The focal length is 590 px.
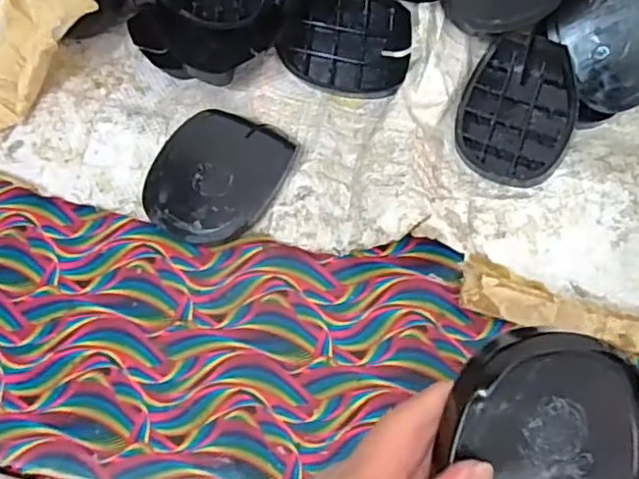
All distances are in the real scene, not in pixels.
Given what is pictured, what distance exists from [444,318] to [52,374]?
269mm

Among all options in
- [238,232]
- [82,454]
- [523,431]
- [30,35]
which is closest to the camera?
[523,431]

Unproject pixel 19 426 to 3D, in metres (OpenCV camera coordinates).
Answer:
(-0.193, 0.119, 0.395)

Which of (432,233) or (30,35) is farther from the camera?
(30,35)

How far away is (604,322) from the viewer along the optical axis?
416 mm

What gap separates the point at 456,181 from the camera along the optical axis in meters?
0.46

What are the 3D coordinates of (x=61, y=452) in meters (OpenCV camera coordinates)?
(-0.162, 0.133, 0.388)

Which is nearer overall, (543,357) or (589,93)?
(543,357)

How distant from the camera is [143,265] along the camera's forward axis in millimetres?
435

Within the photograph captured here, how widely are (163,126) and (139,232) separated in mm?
91

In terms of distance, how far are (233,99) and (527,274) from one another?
10.66 inches

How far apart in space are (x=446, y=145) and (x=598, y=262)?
142mm

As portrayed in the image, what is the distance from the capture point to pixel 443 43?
1.554ft

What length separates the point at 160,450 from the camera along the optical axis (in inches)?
15.27

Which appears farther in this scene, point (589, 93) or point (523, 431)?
point (589, 93)

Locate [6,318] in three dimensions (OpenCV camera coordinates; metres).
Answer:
(-0.216, 0.054, 0.419)

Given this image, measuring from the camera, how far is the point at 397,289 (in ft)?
1.43

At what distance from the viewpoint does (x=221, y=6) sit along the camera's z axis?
1.501ft

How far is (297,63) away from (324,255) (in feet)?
0.56

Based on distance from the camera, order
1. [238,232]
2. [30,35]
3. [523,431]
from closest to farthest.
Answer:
1. [523,431]
2. [238,232]
3. [30,35]

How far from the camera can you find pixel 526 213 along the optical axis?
44.8 cm

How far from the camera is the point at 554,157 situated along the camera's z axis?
0.45 m

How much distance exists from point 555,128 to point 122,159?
340 mm
